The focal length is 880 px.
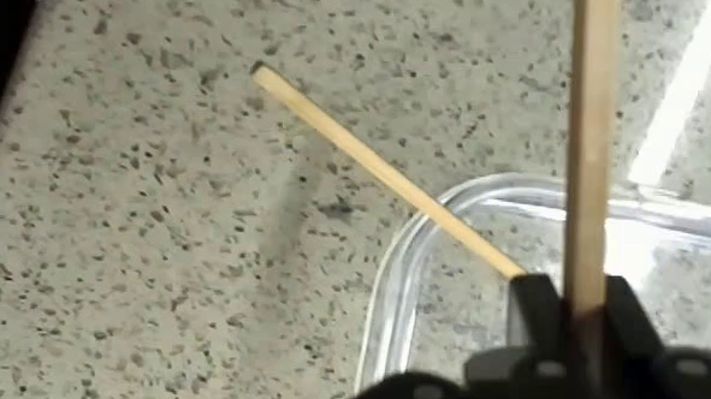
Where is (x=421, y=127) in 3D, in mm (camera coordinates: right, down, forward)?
(25, -26, 329)

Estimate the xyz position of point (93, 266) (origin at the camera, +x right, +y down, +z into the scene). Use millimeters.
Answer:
(-94, 24, 326)

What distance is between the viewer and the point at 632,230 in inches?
13.40

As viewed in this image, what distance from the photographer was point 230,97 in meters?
0.323

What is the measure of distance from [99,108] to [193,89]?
33 millimetres

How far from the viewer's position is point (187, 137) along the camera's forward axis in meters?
0.323

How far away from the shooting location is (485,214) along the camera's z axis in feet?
1.099

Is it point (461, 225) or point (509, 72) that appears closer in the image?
point (461, 225)

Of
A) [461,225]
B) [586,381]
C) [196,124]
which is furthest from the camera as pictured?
[196,124]

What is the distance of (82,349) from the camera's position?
1.078ft

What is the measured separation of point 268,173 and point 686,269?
169mm

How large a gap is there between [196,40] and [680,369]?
234 millimetres

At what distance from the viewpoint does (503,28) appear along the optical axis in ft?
1.074

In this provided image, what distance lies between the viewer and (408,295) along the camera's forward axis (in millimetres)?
336

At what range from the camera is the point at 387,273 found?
13.17 inches

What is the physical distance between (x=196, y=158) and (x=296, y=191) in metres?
0.038

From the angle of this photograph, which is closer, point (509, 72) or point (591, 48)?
point (591, 48)

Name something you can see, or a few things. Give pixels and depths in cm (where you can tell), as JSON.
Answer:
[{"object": "pale chopstick", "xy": [597, 63], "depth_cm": 14.3}, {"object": "clear container", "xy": [379, 326]}]
